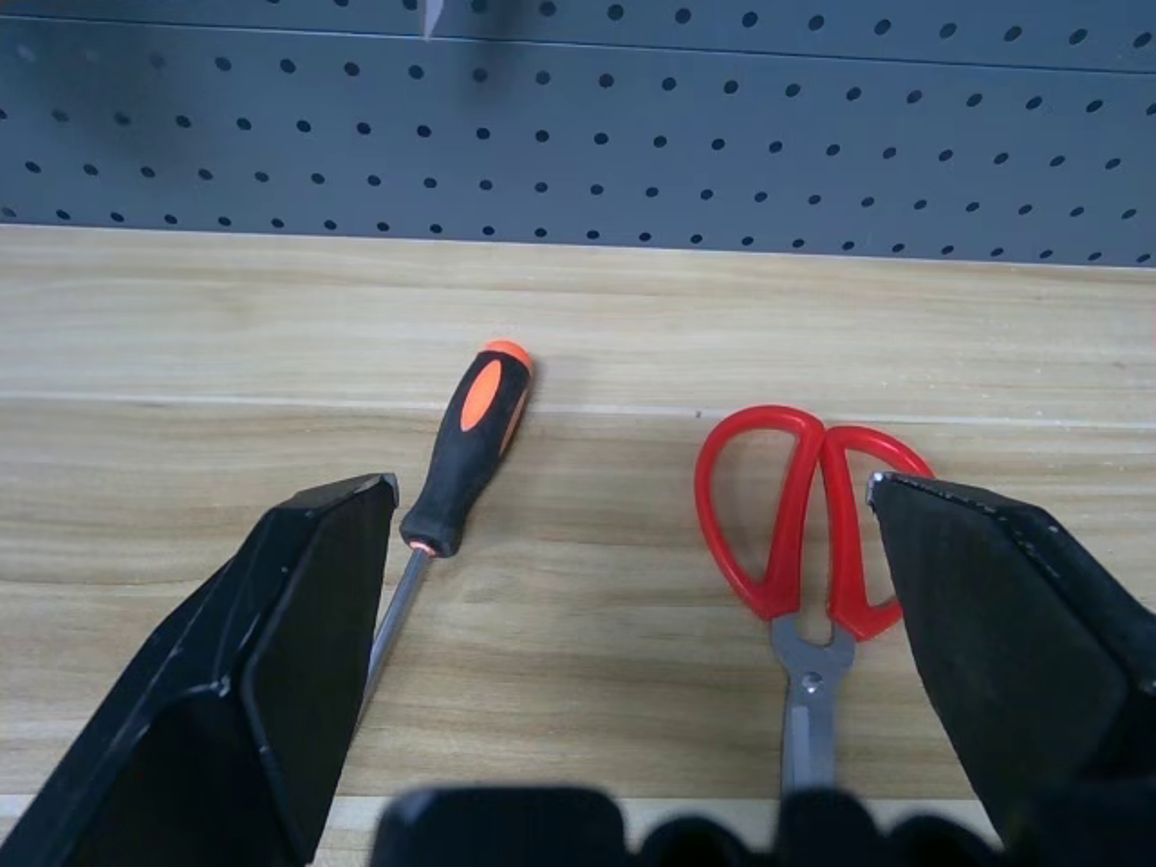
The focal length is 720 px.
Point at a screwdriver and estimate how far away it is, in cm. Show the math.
Location: (465, 454)
Edges: (407, 514), (461, 538)
Span in the image = sqrt((461 - 407)**2 + (538 - 514)**2) = 59 px
True span ~ 2.0 cm
Distance = focal length * true span / span in the image = 720 * 2.0 / 59 = 24.4 cm
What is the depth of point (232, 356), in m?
0.286
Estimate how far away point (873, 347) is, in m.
0.297
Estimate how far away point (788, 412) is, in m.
0.265
